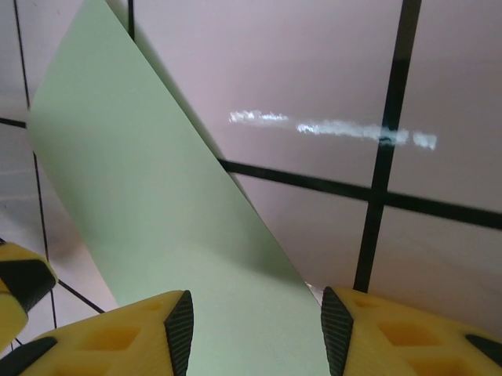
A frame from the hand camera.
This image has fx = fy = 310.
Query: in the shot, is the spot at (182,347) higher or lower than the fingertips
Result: lower
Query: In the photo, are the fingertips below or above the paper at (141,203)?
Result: below
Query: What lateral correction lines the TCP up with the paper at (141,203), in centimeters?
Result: left: 5.1 cm
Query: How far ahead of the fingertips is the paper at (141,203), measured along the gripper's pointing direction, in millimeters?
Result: approx. 52 mm
